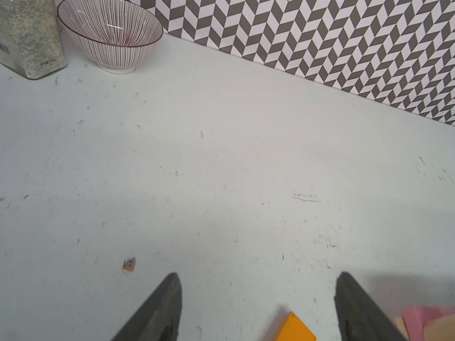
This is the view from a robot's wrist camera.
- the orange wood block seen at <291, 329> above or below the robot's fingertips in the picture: Below
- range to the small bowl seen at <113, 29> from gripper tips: 39 centimeters
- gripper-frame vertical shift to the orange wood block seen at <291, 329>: Down: 13 centimeters
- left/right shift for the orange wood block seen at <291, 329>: Right: 3 centimeters
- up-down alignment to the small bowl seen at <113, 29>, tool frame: Up: 7 centimeters
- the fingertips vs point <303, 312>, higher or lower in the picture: Higher
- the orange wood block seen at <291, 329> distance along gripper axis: 6 centimeters
